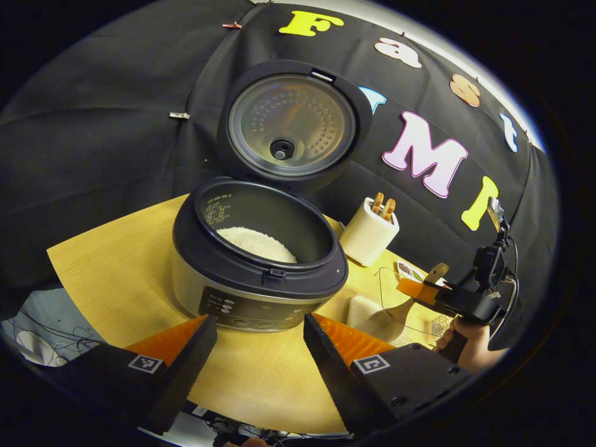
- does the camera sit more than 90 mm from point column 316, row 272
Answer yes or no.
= Yes
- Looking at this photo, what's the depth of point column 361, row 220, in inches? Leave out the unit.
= 20.2
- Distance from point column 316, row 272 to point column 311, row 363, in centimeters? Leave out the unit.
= 17.6
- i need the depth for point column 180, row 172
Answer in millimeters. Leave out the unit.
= 835
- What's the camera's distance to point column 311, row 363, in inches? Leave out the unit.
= 8.9
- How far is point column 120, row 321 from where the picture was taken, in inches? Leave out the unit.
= 5.8
